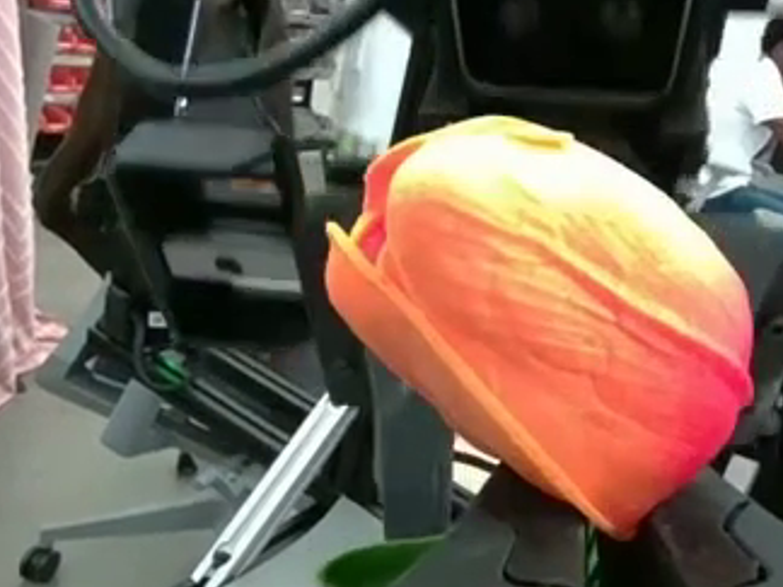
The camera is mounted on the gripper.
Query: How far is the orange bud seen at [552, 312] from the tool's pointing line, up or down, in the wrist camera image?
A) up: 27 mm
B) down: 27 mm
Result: A
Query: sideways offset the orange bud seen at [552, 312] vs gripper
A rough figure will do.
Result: left: 6 mm
